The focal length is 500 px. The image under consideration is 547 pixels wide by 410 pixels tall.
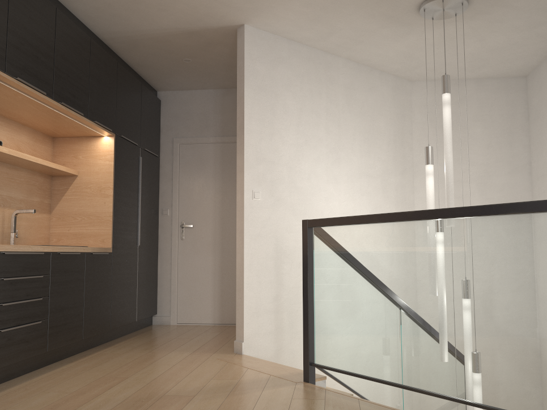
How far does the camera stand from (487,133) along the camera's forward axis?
17.8 ft

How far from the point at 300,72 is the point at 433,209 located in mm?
2500

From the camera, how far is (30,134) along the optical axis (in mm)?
4348

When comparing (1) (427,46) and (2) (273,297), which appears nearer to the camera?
(2) (273,297)

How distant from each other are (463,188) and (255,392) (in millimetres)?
3568

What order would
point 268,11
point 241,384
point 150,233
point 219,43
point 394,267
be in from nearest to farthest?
point 394,267 < point 241,384 < point 268,11 < point 219,43 < point 150,233

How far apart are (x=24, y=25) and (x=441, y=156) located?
163 inches

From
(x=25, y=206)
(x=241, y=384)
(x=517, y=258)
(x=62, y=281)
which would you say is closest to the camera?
(x=517, y=258)

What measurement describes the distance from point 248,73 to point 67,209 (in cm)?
207

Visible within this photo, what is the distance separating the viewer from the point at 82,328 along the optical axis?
399 centimetres

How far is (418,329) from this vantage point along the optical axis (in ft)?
8.19

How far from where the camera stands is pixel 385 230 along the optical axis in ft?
8.84

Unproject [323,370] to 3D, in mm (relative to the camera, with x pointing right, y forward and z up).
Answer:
(314, 3157, -1044)

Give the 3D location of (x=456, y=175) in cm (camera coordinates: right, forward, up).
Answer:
(198, 544, 32)

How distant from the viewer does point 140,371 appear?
3399 mm

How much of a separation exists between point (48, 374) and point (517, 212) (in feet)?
9.82

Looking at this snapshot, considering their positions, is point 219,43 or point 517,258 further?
point 219,43

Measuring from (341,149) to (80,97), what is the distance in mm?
2352

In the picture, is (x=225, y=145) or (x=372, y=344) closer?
(x=372, y=344)

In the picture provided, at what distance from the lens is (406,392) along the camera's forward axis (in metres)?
3.65

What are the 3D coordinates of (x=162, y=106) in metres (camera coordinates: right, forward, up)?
(-1.30, 5.91, 1.15)

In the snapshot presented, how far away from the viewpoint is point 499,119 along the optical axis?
5441 millimetres

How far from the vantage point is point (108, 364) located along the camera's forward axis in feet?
11.9
